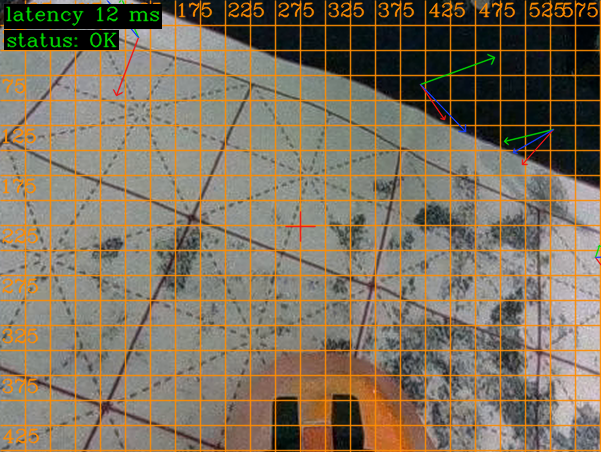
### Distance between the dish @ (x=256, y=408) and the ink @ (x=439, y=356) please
About 102mm.

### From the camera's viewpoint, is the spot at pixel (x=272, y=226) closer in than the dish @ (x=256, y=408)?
Nope.

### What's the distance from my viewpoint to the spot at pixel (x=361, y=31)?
About 392mm.

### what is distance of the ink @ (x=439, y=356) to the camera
About 279mm.

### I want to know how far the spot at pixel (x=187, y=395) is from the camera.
About 234mm.

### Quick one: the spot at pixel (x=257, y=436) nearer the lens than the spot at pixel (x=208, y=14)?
Yep.

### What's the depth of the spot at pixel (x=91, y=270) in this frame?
About 250mm.

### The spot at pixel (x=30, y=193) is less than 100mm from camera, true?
Nope.

